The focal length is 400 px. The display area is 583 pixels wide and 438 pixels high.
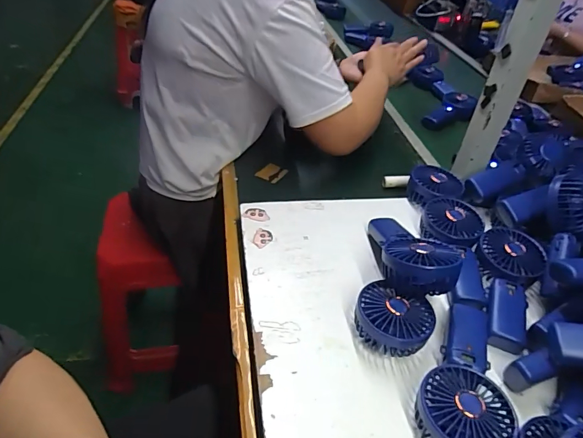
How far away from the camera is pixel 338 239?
593 millimetres

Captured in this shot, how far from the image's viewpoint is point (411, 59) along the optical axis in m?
0.911

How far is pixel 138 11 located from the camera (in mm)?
2357

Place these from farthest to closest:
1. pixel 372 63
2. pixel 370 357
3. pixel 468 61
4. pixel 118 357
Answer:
1. pixel 468 61
2. pixel 118 357
3. pixel 372 63
4. pixel 370 357

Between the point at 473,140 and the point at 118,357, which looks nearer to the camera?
the point at 473,140

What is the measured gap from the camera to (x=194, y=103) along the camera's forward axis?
72.1cm

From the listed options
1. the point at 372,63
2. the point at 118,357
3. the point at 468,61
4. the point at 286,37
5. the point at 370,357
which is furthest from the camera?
the point at 468,61

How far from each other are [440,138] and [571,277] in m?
0.641

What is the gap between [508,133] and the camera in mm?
919

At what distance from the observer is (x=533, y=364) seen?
42.7 centimetres

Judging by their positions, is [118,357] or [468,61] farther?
[468,61]

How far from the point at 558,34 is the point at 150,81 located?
175.4cm

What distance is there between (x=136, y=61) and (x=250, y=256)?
2352mm

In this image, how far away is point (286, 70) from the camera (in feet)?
2.085

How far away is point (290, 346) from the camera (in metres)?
0.455

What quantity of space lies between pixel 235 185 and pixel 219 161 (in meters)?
0.069

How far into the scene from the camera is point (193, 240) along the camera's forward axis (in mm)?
821

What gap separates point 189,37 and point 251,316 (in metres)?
0.453

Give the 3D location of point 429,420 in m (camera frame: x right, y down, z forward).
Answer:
(0.128, 0.186, 0.374)

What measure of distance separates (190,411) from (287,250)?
0.268 metres

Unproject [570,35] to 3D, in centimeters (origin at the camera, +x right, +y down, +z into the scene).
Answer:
(113.6, -74.6, 164.5)

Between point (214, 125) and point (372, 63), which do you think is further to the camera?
point (372, 63)

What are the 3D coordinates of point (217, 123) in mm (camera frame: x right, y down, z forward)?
(-137, -176, 746)
